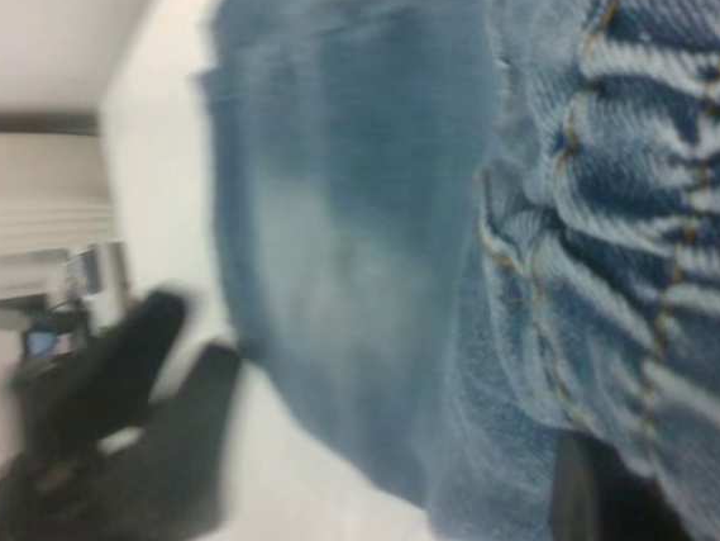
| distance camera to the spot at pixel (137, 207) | 81 cm |
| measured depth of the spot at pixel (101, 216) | 99 cm |
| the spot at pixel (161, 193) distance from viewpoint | 72 cm |
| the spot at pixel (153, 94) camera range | 68 cm |
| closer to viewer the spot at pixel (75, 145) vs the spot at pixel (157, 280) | The spot at pixel (157, 280) |
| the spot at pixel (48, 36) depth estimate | 70 cm |
